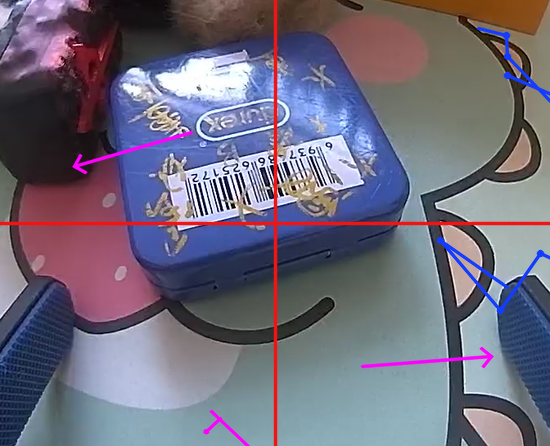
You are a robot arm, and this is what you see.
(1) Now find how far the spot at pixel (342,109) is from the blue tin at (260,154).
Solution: 2.5 centimeters.
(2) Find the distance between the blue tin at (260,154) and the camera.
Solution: 11.8 centimeters.
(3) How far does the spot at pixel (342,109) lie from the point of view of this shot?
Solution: 12.5 centimeters.
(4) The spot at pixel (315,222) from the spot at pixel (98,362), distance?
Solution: 6.9 centimeters.
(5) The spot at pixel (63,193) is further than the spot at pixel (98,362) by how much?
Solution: 2.4 centimeters.
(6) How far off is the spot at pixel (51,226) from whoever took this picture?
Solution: 14.2 centimeters.
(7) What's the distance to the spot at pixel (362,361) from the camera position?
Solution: 12.2 centimeters.
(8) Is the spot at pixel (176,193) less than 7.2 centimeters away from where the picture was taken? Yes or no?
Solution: No.
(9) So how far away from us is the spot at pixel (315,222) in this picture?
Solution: 11.2 centimeters.
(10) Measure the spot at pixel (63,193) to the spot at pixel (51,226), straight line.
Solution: 1.2 centimeters.
